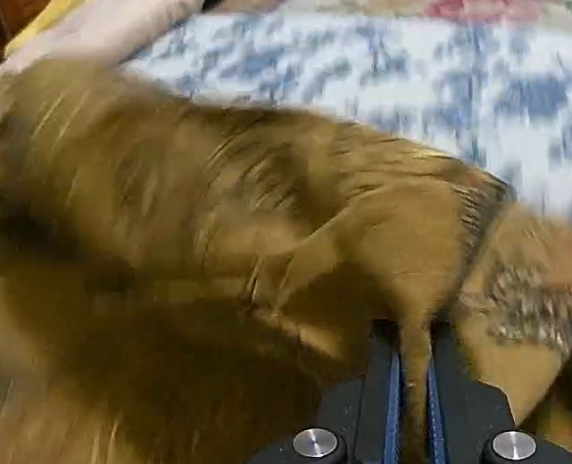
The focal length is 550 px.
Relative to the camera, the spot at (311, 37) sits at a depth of 44.3cm.
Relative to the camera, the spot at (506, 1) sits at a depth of 106.1cm.
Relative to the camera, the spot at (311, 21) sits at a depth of 46.5cm.
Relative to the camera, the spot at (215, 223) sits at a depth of 14.8cm.
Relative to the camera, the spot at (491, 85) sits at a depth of 33.2cm.
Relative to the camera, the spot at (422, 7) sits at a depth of 112.1cm.
